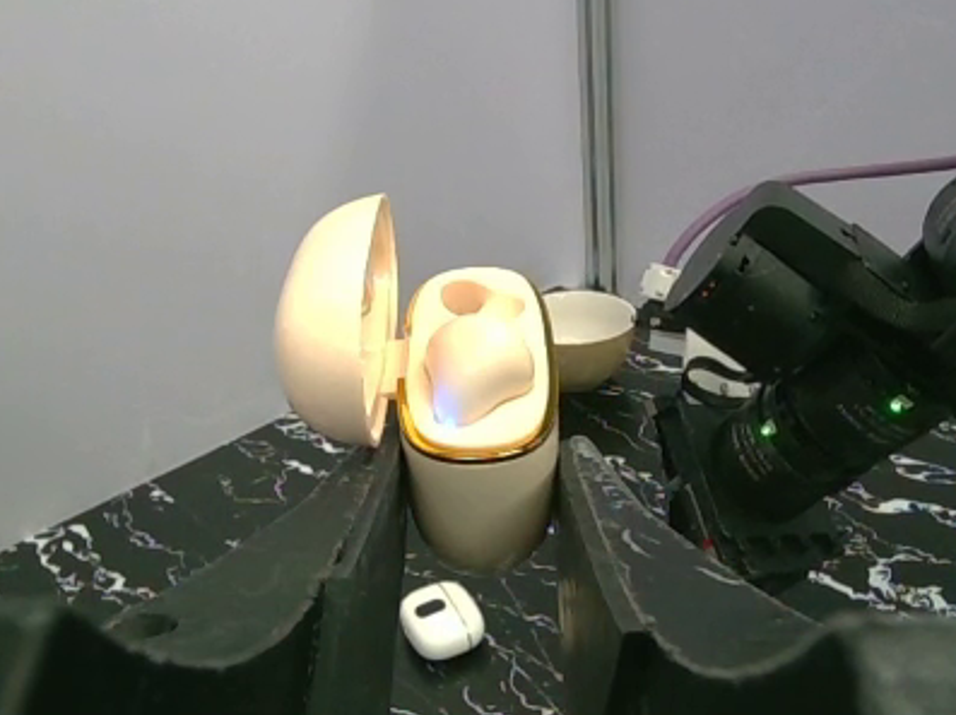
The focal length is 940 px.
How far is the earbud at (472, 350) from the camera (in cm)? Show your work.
Real size ≈ 1.4 cm
Endpoints: (454, 317), (502, 403)
Size in the image = √((502 − 454)² + (403 − 317)²) = 98 px
Distance = focal length × real size ÷ size in the image = 940 × 1.4 ÷ 98 = 13.4 cm
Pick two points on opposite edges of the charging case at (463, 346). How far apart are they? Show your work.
Real size ≈ 3.4 cm
Endpoints: (366, 444), (528, 282)
Size in the image = √((528 − 366)² + (444 − 282)²) = 229 px
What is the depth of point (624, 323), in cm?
83.8
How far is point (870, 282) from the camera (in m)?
0.362
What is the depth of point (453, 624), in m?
0.554
